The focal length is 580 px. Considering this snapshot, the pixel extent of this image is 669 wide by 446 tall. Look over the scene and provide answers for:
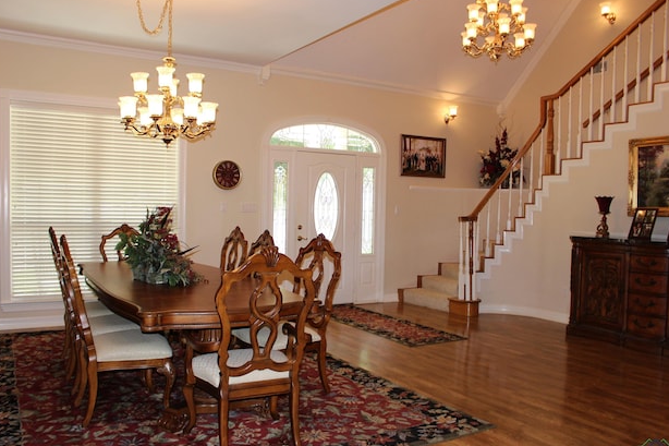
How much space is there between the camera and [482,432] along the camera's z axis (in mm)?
3235

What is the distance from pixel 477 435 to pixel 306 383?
52.0 inches

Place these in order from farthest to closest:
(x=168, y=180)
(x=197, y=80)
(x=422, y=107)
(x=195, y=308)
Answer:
1. (x=422, y=107)
2. (x=168, y=180)
3. (x=197, y=80)
4. (x=195, y=308)

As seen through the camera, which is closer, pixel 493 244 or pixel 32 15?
pixel 32 15

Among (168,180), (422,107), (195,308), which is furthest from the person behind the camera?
(422,107)

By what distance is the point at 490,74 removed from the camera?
8.14 meters

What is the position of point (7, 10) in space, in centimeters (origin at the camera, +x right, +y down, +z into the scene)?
(-275, -179, 485)

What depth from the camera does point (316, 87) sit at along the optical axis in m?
7.13

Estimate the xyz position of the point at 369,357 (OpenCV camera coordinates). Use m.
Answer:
(0.30, 1.13, 4.86)

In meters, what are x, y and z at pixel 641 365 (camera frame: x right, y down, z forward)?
(2.51, 1.17, 4.74)

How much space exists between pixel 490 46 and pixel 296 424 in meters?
4.16

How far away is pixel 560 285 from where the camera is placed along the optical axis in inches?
259

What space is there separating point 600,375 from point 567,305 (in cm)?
219

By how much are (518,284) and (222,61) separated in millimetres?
4321

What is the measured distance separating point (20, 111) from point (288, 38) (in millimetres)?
2687

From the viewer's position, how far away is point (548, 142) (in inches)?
268

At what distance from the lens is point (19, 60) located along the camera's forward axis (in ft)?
18.1

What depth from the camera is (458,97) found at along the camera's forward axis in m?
8.29

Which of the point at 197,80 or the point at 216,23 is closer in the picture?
the point at 197,80

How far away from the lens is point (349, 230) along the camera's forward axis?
7477 mm

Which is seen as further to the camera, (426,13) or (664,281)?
(426,13)

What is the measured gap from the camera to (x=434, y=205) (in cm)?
808

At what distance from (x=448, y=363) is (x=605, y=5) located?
17.3 ft
